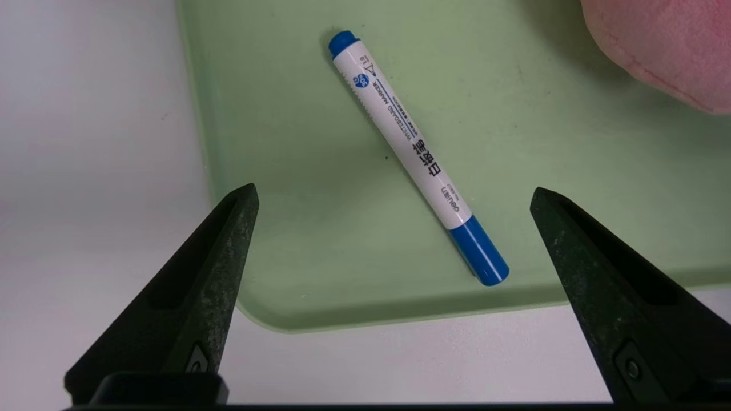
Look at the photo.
Q: depth from camera for pixel (188, 367)
(Unit: centimetres) Reply in plain English.
A: Depth: 7.1 cm.
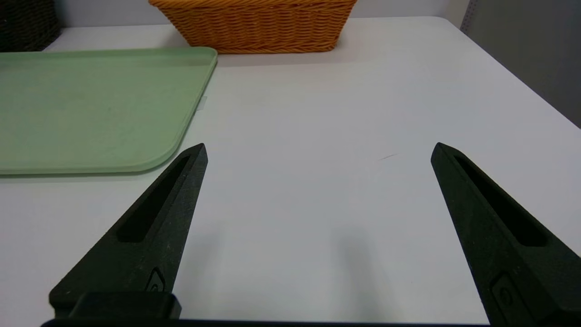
Q: depth from camera for the tray at (90, 105)
(Unit: centimetres) Reply in plain English.
A: Depth: 34.9 cm.
